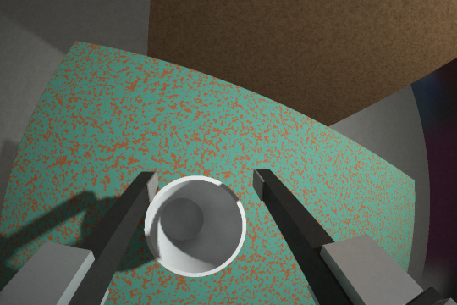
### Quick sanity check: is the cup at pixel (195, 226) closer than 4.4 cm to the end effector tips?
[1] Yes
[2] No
2

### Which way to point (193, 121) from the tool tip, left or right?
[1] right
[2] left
2

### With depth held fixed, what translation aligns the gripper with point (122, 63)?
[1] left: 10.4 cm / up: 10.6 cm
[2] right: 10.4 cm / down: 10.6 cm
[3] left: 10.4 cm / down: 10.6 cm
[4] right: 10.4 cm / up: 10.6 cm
1

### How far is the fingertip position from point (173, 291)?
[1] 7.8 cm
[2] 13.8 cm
2

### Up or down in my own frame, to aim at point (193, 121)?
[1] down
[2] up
2

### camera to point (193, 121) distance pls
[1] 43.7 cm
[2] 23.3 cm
2

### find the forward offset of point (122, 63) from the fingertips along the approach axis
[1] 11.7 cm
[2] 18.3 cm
1

